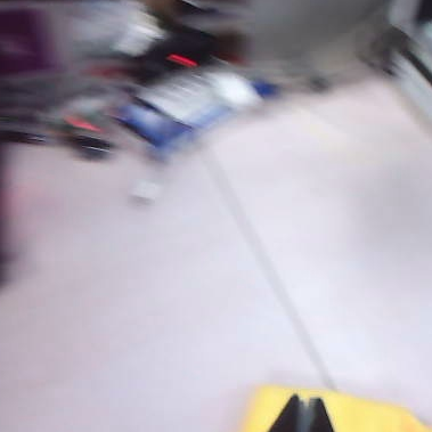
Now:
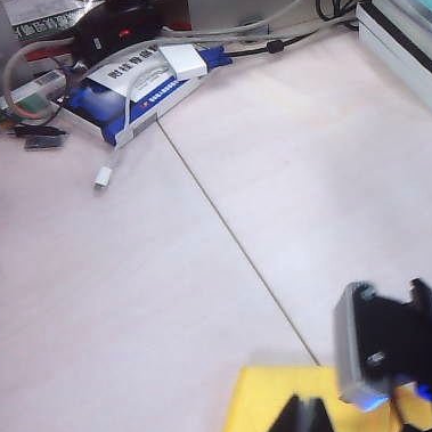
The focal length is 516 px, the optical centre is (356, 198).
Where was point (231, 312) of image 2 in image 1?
[253, 330]
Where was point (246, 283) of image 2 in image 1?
[270, 303]
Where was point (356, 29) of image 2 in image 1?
[393, 74]
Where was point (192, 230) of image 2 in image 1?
[222, 247]
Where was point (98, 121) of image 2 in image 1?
[146, 137]
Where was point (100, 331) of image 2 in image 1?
[126, 334]
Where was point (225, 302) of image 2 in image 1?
[247, 319]
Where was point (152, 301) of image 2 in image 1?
[178, 311]
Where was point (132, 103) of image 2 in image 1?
[179, 123]
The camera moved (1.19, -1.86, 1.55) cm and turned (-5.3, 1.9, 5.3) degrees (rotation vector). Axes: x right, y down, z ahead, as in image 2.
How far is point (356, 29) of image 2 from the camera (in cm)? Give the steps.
Match in image 1: (393, 74)
Lens distortion: small
With the camera's turn undone = (393, 74) rotated by (5.3, -1.9, -5.3) degrees = (362, 20)
Parallax in y = 20 − 29 = -9 px, too small to triangulate
Depth ≈ 79.6 cm
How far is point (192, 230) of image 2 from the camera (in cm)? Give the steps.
Match in image 1: (222, 247)
Lens distortion: small
With the camera's turn undone = (222, 247) rotated by (5.3, -1.9, -5.3) degrees = (207, 212)
Parallax in y = 212 − 230 = -18 px
Pixels from centre = 212 − 198 = 14 px
Depth = (focal length × move down − pixels from centre × move ahead) ÷ parallax = (516 × (-1.86) − 14 × 1.55) ÷ (-18) = (-959.76 − 21.7) ÷ (-18) = -981.46 ÷ (-18) = 54.5 cm
